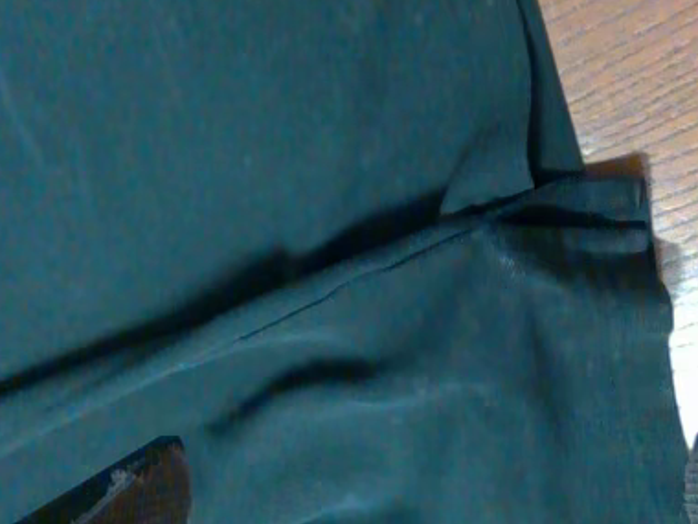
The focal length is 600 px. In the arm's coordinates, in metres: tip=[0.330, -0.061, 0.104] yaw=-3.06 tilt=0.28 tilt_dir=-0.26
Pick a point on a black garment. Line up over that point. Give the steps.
Black garment: pixel (212, 138)
Where the gripper would land: (526, 259)
Error right in the image ≈ -0.119 m
Error up in the image ≈ 0.035 m
Image right, in the arm's axes = (cos(yaw), sin(yaw)) = (cos(-3.06), sin(-3.06)) = (-0.997, -0.082)
Image up, in the arm's axes = (-sin(yaw), cos(yaw)) = (0.082, -0.997)
Move = error right · image right + error up · image up = -0.119 · (-0.997, -0.082) + 0.035 · (0.082, -0.997) = (0.122, -0.025) m
New position = tip + move = (0.330, -0.061) + (0.122, -0.025) = (0.452, -0.086) m
Distance to move = √(0.122² + (-0.025)²) = 0.125 m
Lined up before the move (within 0.02 m)? 0.125 ≥ 0.02, so no
